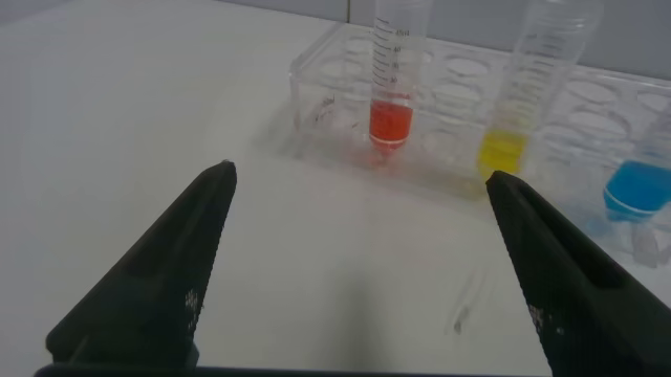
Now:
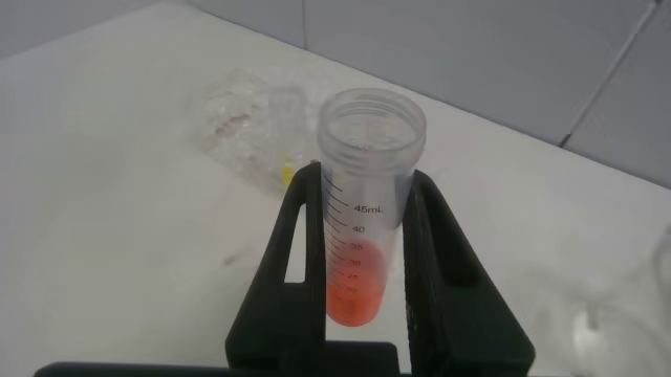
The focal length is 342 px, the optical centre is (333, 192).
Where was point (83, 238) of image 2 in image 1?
hidden
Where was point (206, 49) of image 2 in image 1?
[209, 33]
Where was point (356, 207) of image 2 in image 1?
moved
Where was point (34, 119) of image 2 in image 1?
out of view
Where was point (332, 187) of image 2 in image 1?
moved
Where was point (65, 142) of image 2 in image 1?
[38, 178]
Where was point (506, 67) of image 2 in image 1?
out of view
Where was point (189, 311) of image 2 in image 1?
out of view
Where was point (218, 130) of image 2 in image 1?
[295, 124]
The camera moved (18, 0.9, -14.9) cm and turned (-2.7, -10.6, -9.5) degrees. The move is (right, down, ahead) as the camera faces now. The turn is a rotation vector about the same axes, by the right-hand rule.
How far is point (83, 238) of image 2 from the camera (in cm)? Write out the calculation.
In image 1: hidden, so can't triangulate
Estimated depth ≈ 33.5 cm
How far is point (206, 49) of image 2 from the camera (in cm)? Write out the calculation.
In image 1: (209, 33)
Lens distortion: small
With the camera's turn undone = (209, 33) rotated by (2.7, 10.6, 9.5) degrees = (303, 7)
Parallax in x = 303 - 206 = 97 px
Pixels from centre = 303 - 333 = -30 px
Depth = (focal length · move right - pixels from centre · move ahead) / parallax = (342 · 18 - (-30) · (-14.9)) / 97 = (6156 - 447) / 97 = 5709 / 97 = 58.9 cm
